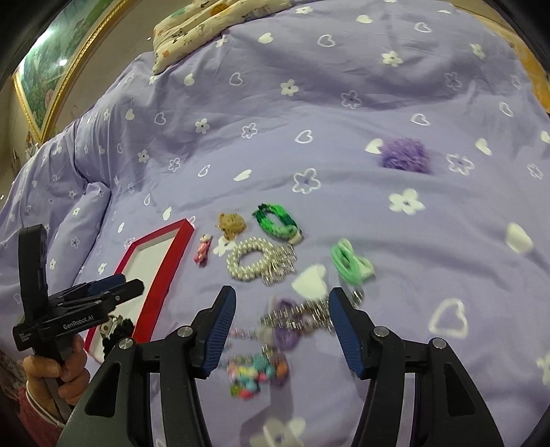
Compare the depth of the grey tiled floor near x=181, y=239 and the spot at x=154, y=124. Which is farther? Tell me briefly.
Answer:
I'd need a view that shows the grey tiled floor, and this one doesn't.
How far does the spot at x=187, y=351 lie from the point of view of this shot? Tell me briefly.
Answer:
I'd say 6.7 centimetres.
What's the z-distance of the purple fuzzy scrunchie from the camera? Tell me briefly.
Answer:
Estimated at 23.0 centimetres.
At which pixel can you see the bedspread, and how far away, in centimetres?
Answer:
x=309, y=102, 40.4 centimetres
